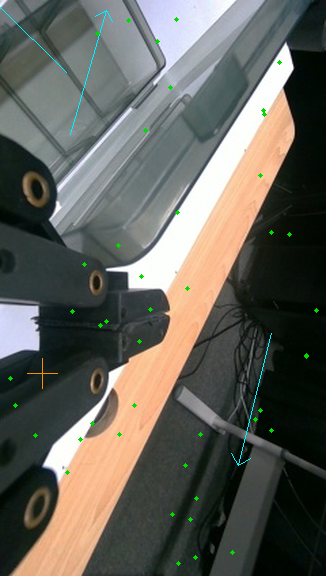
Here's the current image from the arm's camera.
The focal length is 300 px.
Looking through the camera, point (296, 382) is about 1.8 metres away.
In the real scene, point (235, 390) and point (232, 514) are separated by 0.6 metres, point to point.
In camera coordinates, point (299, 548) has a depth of 1.3 metres.
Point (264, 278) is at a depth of 1.5 metres.
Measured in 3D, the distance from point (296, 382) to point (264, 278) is 0.7 metres.
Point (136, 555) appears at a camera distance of 1.2 metres.
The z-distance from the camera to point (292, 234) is 1.4 metres.
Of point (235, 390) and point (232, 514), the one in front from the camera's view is point (232, 514).
